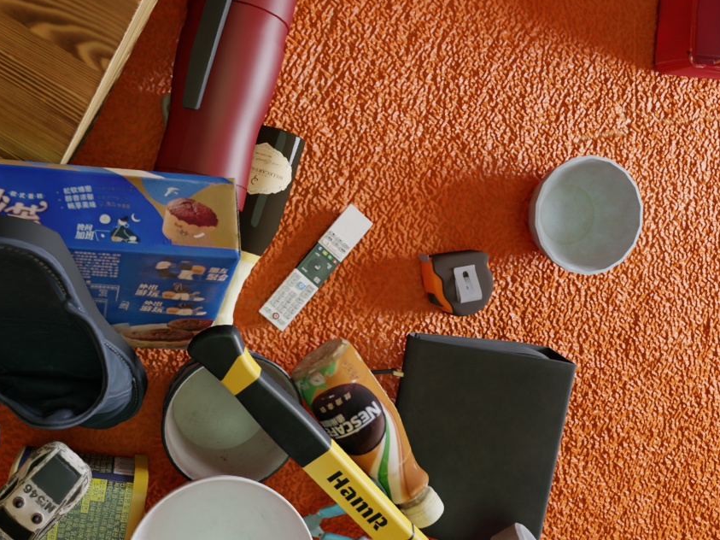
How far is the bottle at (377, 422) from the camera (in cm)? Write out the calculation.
Edge pixels: (313, 350), (432, 524)
Real size across the view ≈ 17.5 cm
Apparent size = √((432 − 313)² + (524 − 350)²) = 211 px
Focal length ≈ 780 px
Depth = focal length × real size ÷ apparent size = 780 × 17.5 ÷ 211 = 64.7 cm
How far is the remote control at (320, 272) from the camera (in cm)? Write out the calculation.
Edge pixels: (361, 213), (269, 322)
Real size across the view ≈ 12.5 cm
Apparent size = √((361 − 269)² + (322 − 213)²) = 143 px
Depth = focal length × real size ÷ apparent size = 780 × 12.5 ÷ 143 = 68.2 cm
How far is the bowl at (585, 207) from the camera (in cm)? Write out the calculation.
Edge pixels: (585, 156), (585, 274)
Real size across the view ≈ 10.8 cm
Apparent size = 274 − 156 = 118 px
Depth = focal length × real size ÷ apparent size = 780 × 10.8 ÷ 118 = 71.4 cm
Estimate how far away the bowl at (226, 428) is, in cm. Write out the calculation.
Edge pixels: (164, 397), (298, 397)
Real size across the view ≈ 11.1 cm
Apparent size = 298 − 164 = 134 px
Depth = focal length × real size ÷ apparent size = 780 × 11.1 ÷ 134 = 64.6 cm
